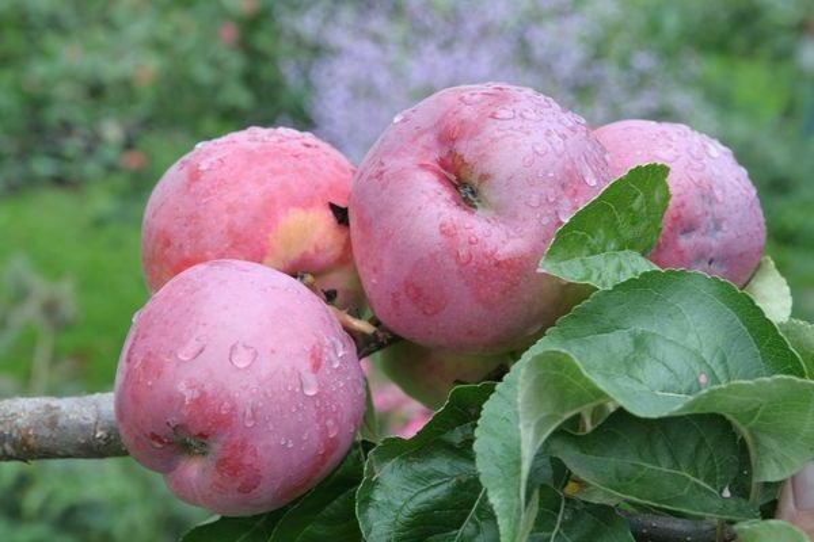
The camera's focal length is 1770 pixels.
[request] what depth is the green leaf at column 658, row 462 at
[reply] approximately 50.0cm
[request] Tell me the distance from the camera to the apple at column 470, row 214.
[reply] approximately 53.7cm
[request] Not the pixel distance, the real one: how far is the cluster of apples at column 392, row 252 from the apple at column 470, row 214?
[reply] approximately 2.6cm
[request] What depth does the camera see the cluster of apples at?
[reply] approximately 54.0cm
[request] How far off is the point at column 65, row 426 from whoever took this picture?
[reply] approximately 62.3cm
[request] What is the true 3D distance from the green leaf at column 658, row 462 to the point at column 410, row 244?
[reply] approximately 10.0cm
